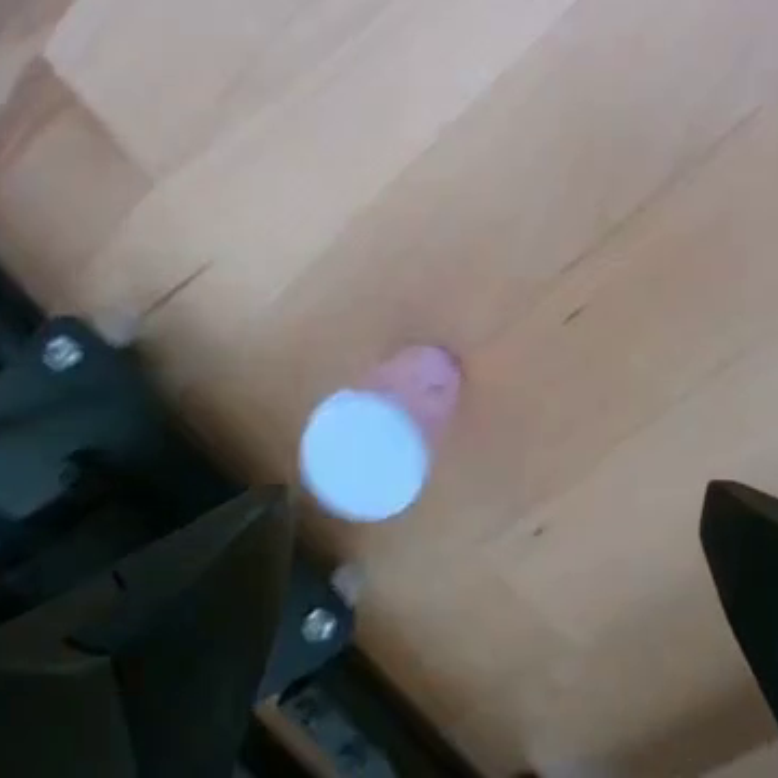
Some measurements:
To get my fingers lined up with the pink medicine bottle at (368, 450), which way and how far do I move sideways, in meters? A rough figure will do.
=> 0.02 meters to the left, more or less.
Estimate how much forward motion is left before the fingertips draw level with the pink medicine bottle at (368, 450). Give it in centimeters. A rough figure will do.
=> About 3 centimeters along the axis.
